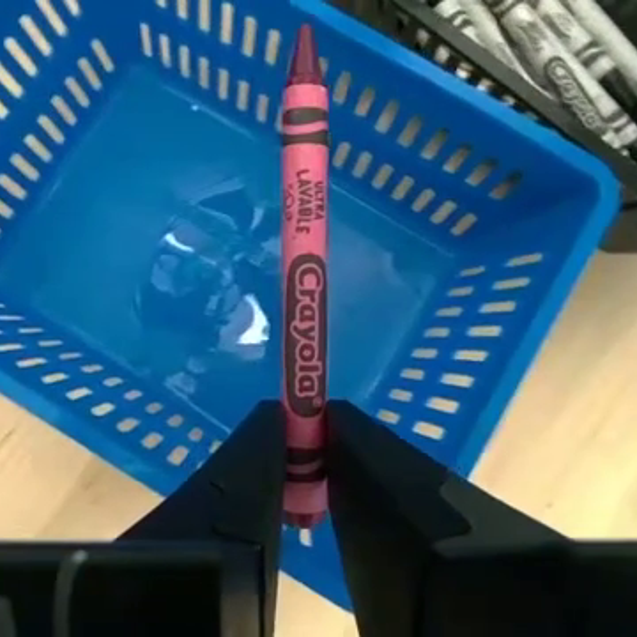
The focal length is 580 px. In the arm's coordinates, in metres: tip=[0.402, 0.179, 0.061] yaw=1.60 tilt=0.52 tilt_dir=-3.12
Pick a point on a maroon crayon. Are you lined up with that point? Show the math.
Maroon crayon: pixel (301, 319)
Spot straight below the gripper: (288, 415)
Offset right in the image ≈ -0.003 m
Offset up in the image ≈ 0.016 m
Image right, in the arm's axes = (cos(yaw), sin(yaw)) = (cos(1.60), sin(1.60)) = (-0.029, 1.000)
Image up, in the arm's axes = (-sin(yaw), cos(yaw)) = (-1.000, -0.029)
Move = offset right · image right + offset up · image up = -0.003 · (-0.029, 1.000) + 0.016 · (-1.000, -0.029) = (-0.016, -0.003) m
New position = tip + move = (0.402, 0.179) + (-0.016, -0.003) = (0.386, 0.176) m
Distance to move = √((-0.016)² + (-0.003)²) = 0.016 m
Lined up (within 0.02 m)? 0.016 < 0.02, so yes
